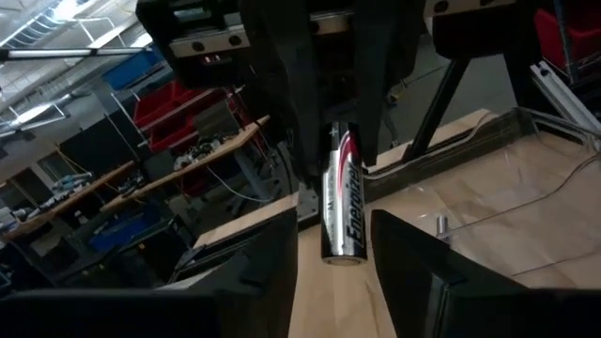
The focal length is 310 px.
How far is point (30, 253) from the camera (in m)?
2.863
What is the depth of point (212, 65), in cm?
18.0
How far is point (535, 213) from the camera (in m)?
0.354
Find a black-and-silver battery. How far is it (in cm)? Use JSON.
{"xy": [343, 220], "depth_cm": 9.5}
